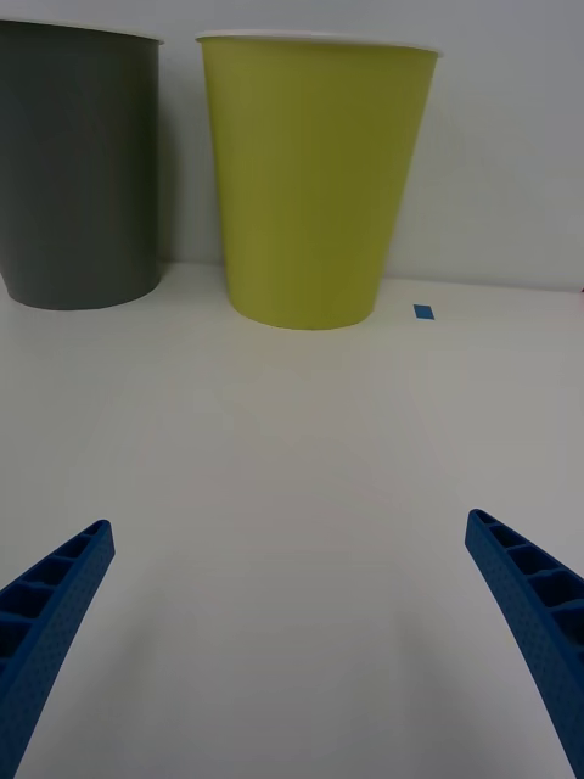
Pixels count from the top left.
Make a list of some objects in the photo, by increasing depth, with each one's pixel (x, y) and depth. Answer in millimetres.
1. yellow-green bin: [314, 135], 353 mm
2. dark gray bin: [79, 106], 378 mm

